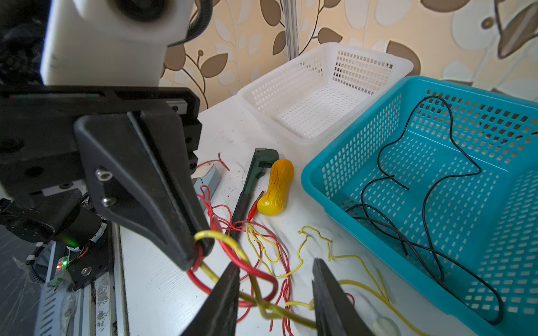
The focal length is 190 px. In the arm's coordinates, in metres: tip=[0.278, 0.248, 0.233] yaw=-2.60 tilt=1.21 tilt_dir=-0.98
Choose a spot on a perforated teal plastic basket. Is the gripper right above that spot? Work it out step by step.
Perforated teal plastic basket: at (480, 209)
Where the gripper would land: (274, 272)
Offset right in the picture ≈ 0.314 m
Offset up in the picture ≈ 0.125 m
Picture right, in the arm's axes = (cos(yaw), sin(yaw)) = (cos(-2.60), sin(-2.60)) = (-0.857, -0.516)
Picture up, in the arm's axes = (-sin(yaw), cos(yaw)) = (0.516, -0.857)
Move = offset right * picture right + offset up * picture up = 0.314 * (-0.857, -0.516) + 0.125 * (0.516, -0.857) = (-0.205, -0.269) m
Goal = tip + move = (0.278, 0.248) + (-0.205, -0.269) = (0.073, -0.021) m
Distance to move = sqrt((-0.205)^2 + (-0.269)^2) = 0.338 m
Lined up (within 0.02 m)? 0.338 >= 0.02, so no
